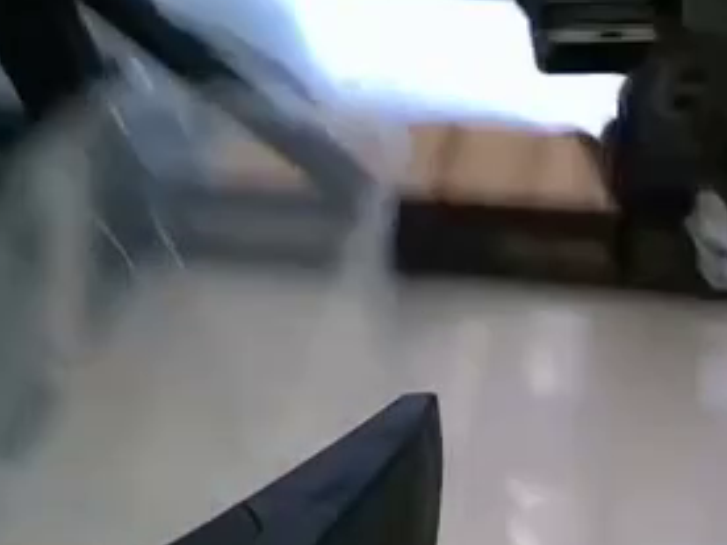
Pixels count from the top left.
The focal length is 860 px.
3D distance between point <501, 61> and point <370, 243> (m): 0.320
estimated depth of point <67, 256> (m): 0.564
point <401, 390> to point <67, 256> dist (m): 0.215
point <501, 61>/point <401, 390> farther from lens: point <501, 61>
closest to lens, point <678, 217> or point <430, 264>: point <678, 217>
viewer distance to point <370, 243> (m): 0.564
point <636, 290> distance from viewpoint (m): 0.574
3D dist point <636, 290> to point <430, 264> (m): 0.149
